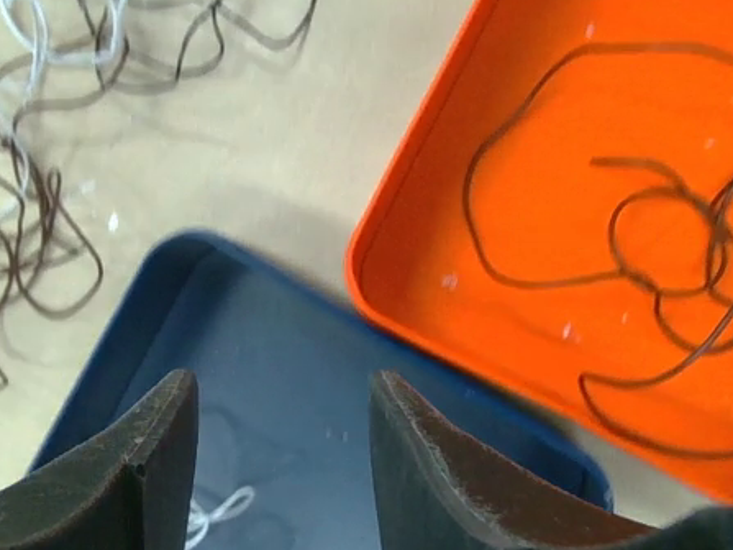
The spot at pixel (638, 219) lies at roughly 11.4 in from the camera.
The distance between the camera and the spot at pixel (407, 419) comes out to 4.4 in.
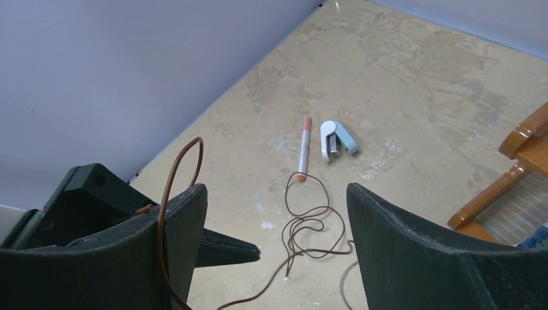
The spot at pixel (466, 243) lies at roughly 2.8 in from the camera.
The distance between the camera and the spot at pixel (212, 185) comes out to 21.3 in.
